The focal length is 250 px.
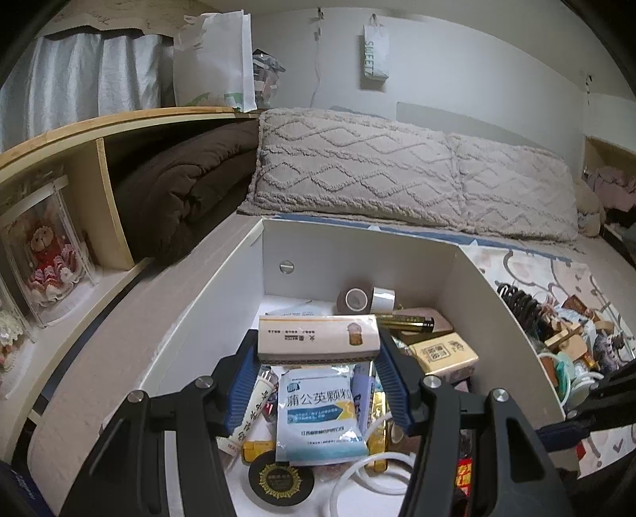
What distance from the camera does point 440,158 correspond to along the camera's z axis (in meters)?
0.650

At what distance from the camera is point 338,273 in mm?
318

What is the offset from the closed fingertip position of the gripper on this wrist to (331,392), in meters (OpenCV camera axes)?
(0.014, 0.067, 0.059)

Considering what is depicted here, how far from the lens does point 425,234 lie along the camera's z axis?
53.2 cm

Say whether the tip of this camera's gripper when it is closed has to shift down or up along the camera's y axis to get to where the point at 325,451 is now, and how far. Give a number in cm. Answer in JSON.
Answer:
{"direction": "down", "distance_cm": 9.2}

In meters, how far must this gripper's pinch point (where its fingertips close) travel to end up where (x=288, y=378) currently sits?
0.101

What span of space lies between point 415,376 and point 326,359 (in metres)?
0.038

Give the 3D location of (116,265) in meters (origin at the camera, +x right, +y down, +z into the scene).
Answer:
(-0.375, -0.014, 0.347)

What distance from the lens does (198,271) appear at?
0.402 meters

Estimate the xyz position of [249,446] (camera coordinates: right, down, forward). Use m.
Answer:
(-0.053, 0.141, 0.156)

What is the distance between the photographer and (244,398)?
0.083m

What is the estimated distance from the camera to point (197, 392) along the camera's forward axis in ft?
0.226

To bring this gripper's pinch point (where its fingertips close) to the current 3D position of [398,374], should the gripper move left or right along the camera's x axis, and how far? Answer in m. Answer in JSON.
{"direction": "right", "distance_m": 0.031}

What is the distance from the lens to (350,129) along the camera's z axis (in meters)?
0.639

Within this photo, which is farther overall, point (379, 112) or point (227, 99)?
point (379, 112)

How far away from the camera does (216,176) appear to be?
0.476 meters

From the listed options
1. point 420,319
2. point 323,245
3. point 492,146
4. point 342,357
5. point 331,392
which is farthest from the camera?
point 492,146

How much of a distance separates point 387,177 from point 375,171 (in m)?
0.040

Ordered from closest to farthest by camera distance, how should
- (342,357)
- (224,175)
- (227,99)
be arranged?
(342,357)
(224,175)
(227,99)

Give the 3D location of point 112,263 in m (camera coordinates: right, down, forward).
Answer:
(-0.386, -0.016, 0.347)

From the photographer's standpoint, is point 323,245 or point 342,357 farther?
point 323,245

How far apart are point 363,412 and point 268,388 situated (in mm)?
84

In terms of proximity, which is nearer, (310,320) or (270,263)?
(310,320)

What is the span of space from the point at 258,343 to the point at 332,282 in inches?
9.19

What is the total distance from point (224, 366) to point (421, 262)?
27.7cm

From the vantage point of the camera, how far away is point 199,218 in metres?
0.457

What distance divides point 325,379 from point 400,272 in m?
0.174
